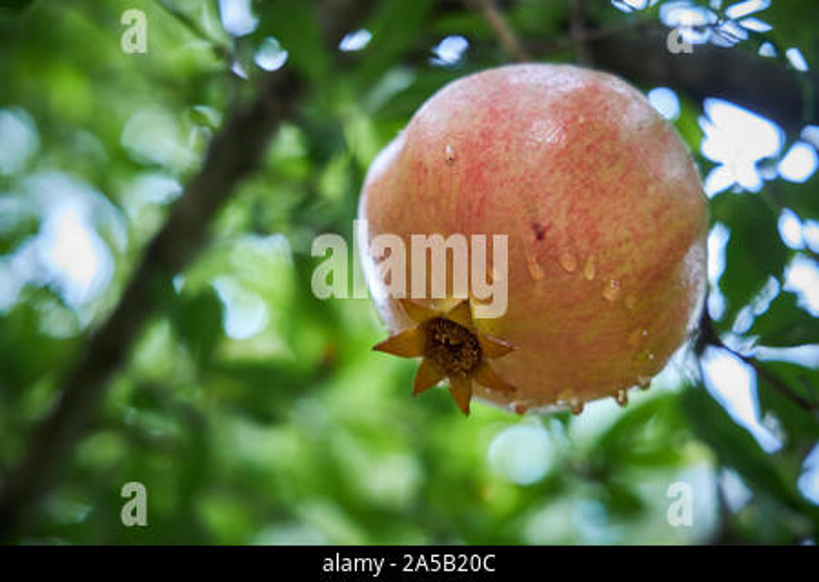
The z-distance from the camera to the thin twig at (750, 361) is 14 in.
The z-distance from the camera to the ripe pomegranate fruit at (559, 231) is 12 in.
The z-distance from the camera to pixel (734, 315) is 16 in.
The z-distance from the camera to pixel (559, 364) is 12 in.
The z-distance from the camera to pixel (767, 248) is 14 in.
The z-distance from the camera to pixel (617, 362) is 12 in.
